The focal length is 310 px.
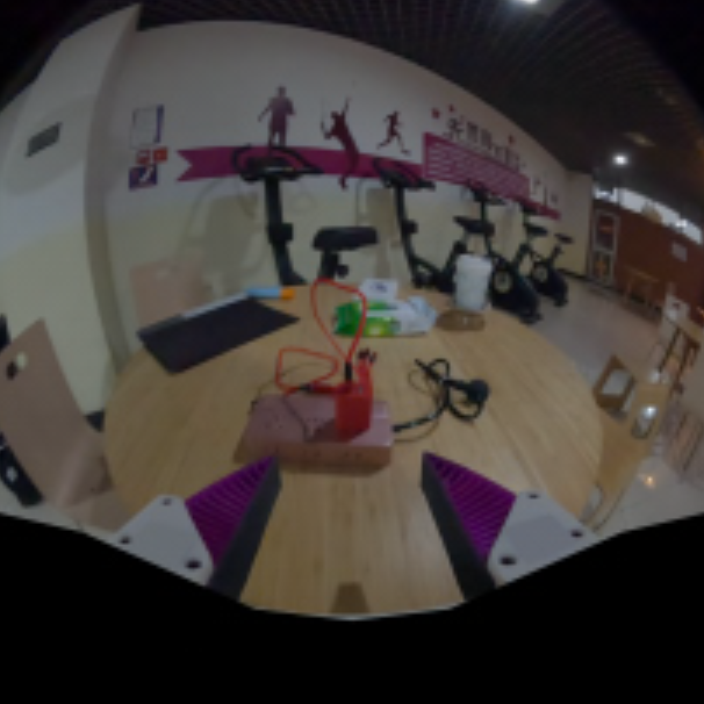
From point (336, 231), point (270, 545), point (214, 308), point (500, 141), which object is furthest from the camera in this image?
point (500, 141)

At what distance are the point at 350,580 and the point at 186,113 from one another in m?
2.28

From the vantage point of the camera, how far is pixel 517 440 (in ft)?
1.11

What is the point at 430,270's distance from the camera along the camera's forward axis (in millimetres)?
2231

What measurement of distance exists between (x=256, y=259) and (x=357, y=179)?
3.502 ft

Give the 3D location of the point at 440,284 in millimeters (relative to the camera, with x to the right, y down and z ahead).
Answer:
(669, -509, 2190)

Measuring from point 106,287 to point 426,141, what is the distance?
305.0 centimetres

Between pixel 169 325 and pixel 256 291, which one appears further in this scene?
pixel 256 291

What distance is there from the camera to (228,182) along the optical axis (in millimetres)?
1686

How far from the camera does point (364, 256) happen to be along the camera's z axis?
2604mm

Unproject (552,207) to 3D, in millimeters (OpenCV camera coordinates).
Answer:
(4103, -2923, 4678)

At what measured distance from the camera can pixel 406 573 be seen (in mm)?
198

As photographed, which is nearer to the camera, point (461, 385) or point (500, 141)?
point (461, 385)

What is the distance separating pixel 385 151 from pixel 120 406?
106.50 inches

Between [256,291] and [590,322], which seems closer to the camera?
[256,291]

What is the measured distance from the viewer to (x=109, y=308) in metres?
1.53

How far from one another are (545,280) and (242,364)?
14.746 feet

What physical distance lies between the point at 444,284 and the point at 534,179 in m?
3.90

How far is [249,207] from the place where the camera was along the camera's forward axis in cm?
185.2

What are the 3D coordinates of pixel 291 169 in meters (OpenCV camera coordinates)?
(-0.347, -1.033, 1.479)

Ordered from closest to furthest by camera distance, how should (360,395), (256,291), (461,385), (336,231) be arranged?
(360,395)
(461,385)
(256,291)
(336,231)

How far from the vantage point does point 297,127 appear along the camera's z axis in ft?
5.72

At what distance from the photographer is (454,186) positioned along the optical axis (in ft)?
9.47
